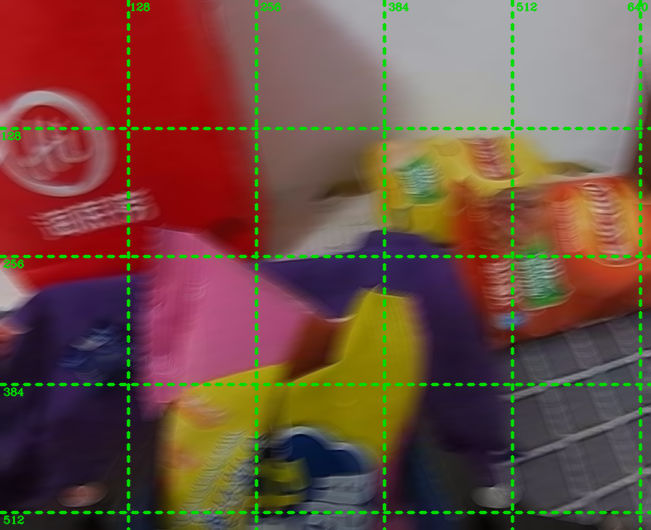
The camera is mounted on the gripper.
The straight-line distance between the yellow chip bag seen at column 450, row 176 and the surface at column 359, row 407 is 26.8 cm.
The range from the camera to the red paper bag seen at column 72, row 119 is 22.1 cm.
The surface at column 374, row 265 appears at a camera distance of 28.9 cm.
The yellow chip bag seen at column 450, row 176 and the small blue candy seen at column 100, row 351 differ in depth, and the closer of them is the small blue candy.
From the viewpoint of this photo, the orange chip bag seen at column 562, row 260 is 25.6 cm away.
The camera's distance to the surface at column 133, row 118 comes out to 23.1 cm.
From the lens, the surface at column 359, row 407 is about 9.1 cm away.
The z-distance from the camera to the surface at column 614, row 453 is 20.0 cm.
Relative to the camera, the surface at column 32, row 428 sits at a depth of 24.2 cm.
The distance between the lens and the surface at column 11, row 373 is 25.4 cm.
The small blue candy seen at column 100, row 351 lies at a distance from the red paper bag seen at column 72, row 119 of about 16.1 cm.
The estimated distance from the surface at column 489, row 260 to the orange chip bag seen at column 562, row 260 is 5.3 cm.
